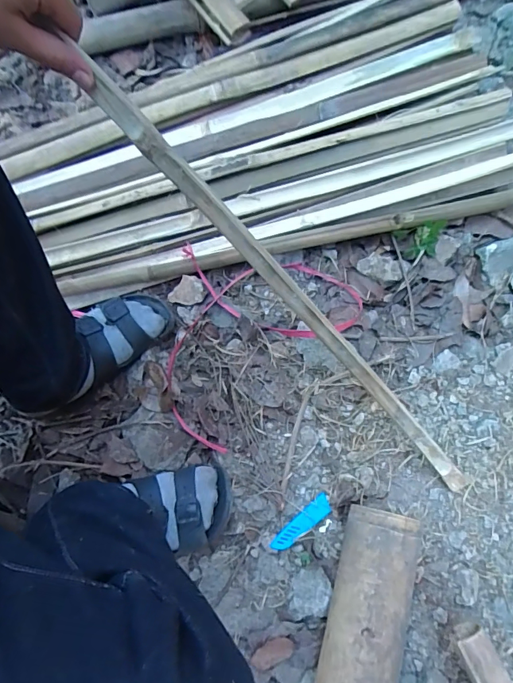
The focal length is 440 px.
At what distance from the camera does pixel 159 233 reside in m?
0.703

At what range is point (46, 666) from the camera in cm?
19.5

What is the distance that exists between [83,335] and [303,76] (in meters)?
0.559

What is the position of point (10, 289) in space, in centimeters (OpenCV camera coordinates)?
(-26.6, -5.5, 48.0)

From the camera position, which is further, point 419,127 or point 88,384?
point 419,127

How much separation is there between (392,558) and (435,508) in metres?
0.136

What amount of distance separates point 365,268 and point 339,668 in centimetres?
54.9

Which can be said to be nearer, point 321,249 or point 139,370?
point 139,370

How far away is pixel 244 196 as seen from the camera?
701 millimetres

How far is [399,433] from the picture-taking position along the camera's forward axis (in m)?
0.634

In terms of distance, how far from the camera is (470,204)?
2.362ft

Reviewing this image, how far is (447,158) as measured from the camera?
2.311 feet

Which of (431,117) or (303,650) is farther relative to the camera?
(431,117)

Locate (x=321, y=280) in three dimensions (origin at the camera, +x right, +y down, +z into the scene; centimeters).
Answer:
(10.9, -10.1, 72.5)

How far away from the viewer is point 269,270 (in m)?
0.442

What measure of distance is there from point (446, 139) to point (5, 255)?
26.18 inches

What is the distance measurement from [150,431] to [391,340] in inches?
15.66

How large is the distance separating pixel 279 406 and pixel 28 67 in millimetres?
855

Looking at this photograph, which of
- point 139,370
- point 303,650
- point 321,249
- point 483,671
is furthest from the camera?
point 321,249

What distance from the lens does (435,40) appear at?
2.481 ft

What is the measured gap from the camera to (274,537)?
57.4 centimetres

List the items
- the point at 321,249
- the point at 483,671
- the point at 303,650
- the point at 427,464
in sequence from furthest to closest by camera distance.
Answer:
the point at 321,249
the point at 427,464
the point at 303,650
the point at 483,671

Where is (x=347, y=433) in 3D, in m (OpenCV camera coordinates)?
(0.135, 0.137, 0.634)
